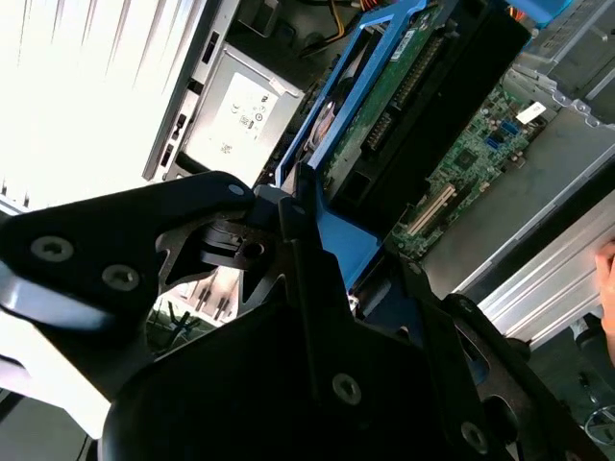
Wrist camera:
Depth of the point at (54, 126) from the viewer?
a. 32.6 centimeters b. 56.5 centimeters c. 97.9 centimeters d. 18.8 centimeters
b
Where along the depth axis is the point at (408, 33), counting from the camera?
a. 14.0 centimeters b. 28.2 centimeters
a
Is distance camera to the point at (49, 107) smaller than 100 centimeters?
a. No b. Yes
b
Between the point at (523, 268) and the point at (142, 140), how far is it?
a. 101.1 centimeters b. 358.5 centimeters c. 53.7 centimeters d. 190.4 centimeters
c
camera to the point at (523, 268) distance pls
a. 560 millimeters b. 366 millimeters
a
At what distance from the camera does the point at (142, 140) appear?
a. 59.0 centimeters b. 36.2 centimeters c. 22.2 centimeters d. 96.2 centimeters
b
